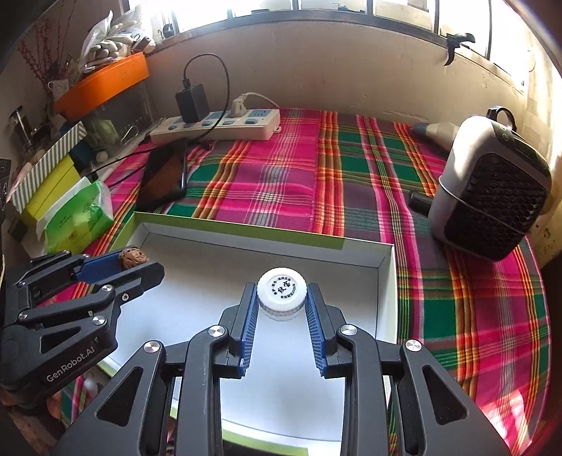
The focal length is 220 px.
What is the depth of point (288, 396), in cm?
11.6
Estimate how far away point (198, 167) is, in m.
0.276
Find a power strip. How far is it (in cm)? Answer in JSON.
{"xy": [258, 124], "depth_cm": 29.0}
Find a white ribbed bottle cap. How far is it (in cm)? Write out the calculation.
Position in the image: (281, 288)
Edge pixels: (282, 267), (282, 320)
Size in pixels = 320 - 267 = 53 px
Actual size ≈ 2.9 cm
Depth = focal length * actual size / size in pixels = 220 * 2.9 / 53 = 12.0 cm
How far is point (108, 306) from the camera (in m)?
0.082
